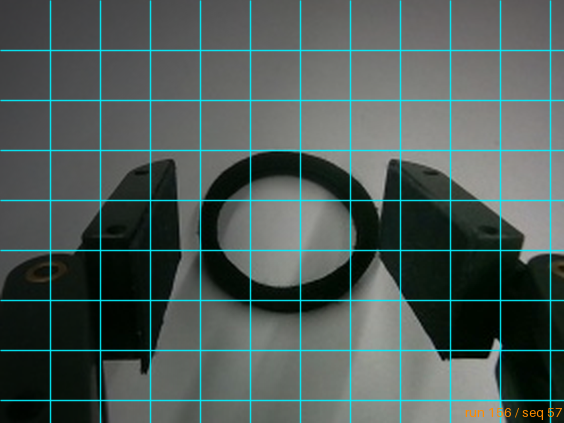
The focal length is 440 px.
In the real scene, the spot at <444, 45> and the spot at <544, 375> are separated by 118 mm, point to point.
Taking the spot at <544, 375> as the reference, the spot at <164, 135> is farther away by 62 mm.
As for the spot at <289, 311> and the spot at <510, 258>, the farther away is the spot at <289, 311>.
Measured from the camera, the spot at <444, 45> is 151 mm away.
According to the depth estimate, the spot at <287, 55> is 144 mm from the camera.
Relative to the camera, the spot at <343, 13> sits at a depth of 154 mm.
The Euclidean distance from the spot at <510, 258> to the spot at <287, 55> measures 100 mm.
